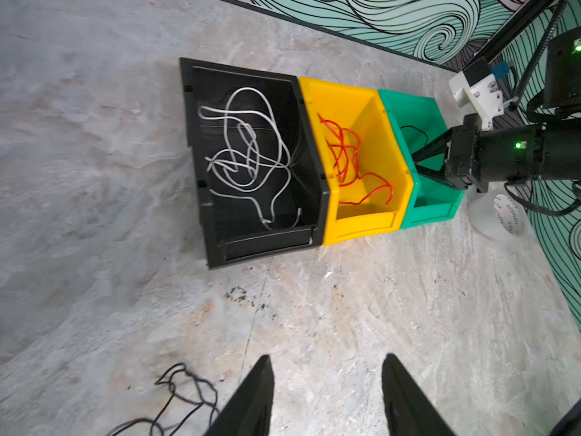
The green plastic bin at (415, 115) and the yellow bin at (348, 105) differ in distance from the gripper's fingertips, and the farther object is the green plastic bin.
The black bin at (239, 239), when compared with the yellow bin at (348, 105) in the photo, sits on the left.
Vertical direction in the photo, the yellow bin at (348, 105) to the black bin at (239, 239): down.
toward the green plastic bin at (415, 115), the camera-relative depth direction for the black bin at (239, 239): farther
